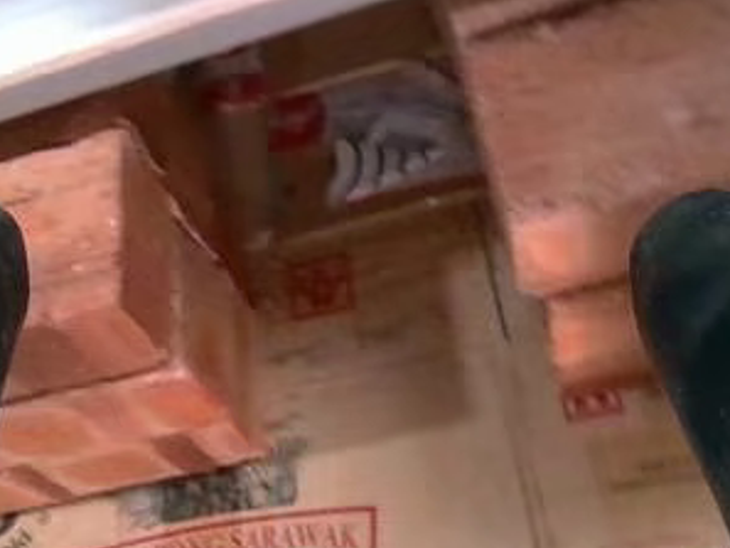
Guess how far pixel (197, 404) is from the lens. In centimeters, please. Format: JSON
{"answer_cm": 47.3}
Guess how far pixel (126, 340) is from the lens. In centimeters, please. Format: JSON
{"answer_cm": 41.4}
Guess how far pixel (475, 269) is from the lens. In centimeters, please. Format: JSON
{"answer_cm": 55.9}
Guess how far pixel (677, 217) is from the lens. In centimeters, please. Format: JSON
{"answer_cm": 10.2}
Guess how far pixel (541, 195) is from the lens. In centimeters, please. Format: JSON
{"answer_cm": 35.7}
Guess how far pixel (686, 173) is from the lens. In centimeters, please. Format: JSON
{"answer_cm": 34.8}
